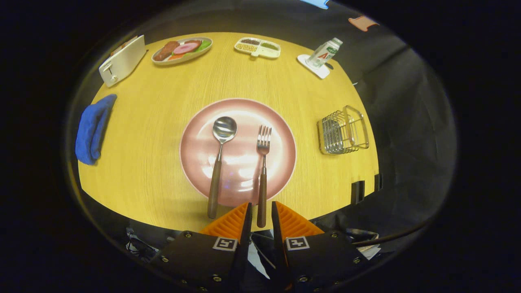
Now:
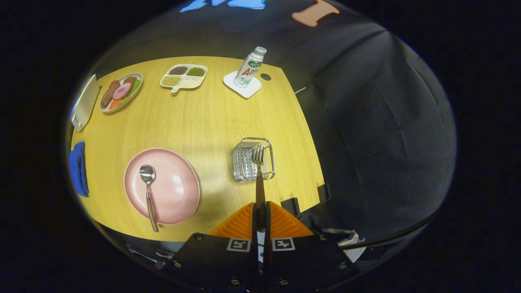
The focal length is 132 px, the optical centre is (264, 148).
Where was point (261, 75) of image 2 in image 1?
[325, 63]
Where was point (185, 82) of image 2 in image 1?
[262, 52]
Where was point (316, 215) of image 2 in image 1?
[344, 213]
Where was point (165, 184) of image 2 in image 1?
[248, 144]
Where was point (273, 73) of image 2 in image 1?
[333, 63]
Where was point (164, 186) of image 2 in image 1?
[245, 147]
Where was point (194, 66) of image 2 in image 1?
[265, 41]
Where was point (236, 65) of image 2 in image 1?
[303, 50]
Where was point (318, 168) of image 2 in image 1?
[375, 157]
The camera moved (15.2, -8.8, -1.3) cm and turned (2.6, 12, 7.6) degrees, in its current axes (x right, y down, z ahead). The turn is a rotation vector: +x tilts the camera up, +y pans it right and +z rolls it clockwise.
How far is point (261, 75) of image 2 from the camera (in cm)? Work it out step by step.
Same point in image 1: (325, 63)
Lens distortion: too large to triangulate
Depth ≈ 55.0 cm
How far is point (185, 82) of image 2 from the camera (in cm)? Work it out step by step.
Same point in image 1: (262, 52)
Lens distortion: too large to triangulate
Depth ≈ 33.7 cm
